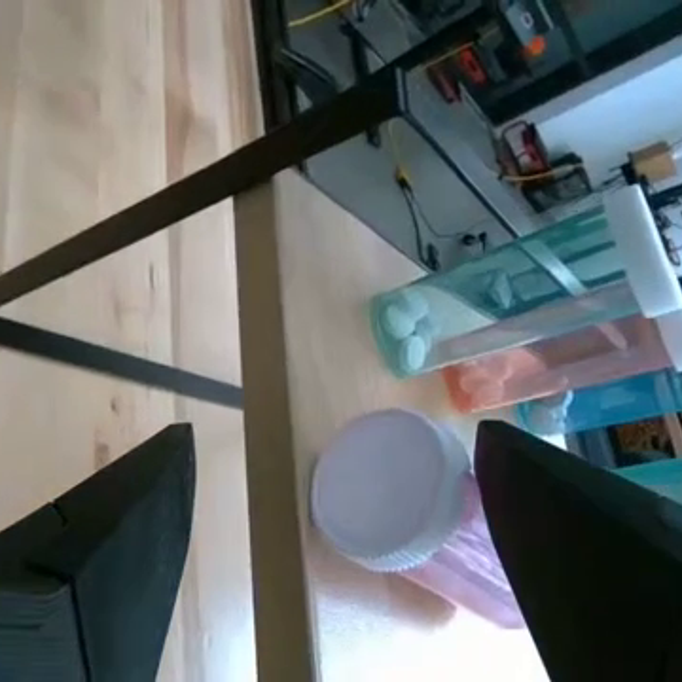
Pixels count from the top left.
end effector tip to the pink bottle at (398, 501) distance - 0.5 in
